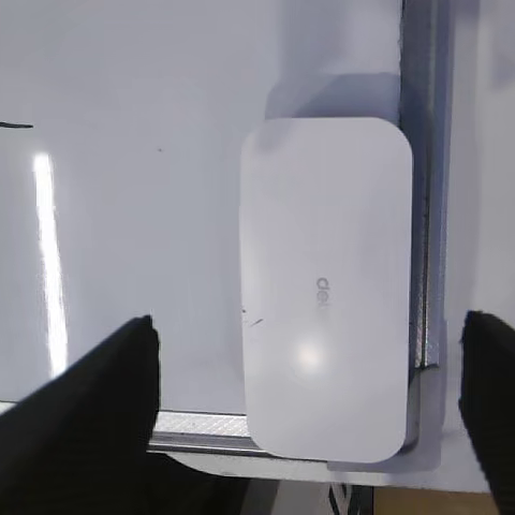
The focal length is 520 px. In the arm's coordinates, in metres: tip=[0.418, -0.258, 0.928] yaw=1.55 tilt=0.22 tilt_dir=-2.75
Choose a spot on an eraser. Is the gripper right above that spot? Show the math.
Eraser: pixel (326, 291)
Spot straight below the gripper: (320, 271)
Offset right in the picture ≈ 0.002 m
Offset up in the picture ≈ -0.007 m
Picture right, in the arm's axes = (cos(yaw), sin(yaw)) = (cos(1.55), sin(1.55)) = (0.021, 1.000)
Picture up, in the arm's axes = (-sin(yaw), cos(yaw)) = (-1.000, 0.021)
Move = offset right * picture right + offset up * picture up = 0.002 * (0.021, 1.000) + (-0.007) * (-1.000, 0.021) = (0.007, 0.002) m
Goal = tip + move = (0.418, -0.258) + (0.007, 0.002) = (0.425, -0.256) m
Length of the move = sqrt(0.007^2 + 0.002^2) = 0.007 m
Lined up (within 0.02 m)? 0.007 < 0.02, so yes
